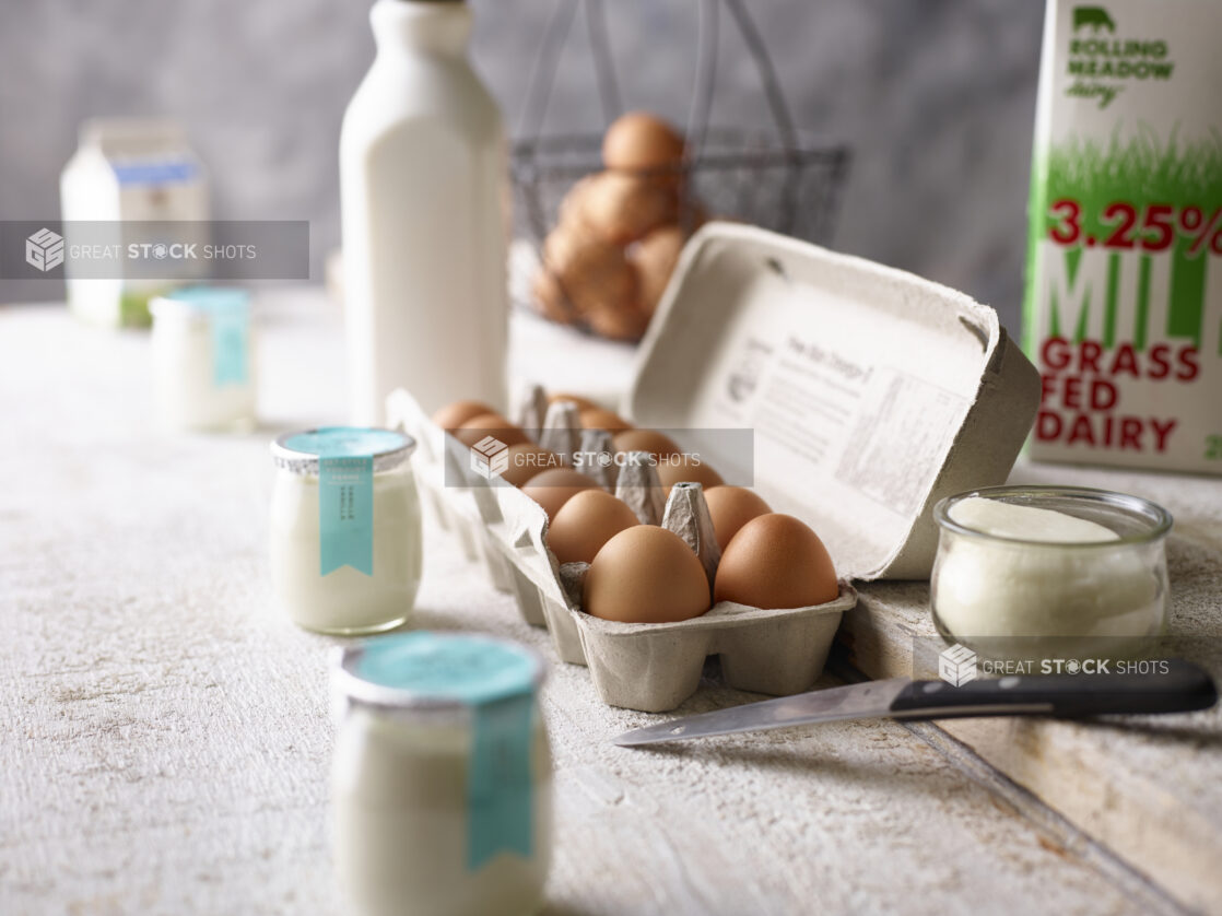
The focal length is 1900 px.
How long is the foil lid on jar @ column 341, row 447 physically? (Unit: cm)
5.7cm
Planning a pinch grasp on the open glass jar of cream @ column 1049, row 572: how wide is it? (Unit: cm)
7.8cm
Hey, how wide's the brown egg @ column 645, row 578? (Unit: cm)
4.4cm
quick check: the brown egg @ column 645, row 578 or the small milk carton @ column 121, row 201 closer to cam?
the brown egg
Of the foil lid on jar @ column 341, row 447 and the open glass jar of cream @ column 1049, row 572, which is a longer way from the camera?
the foil lid on jar
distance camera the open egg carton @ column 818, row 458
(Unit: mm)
853mm
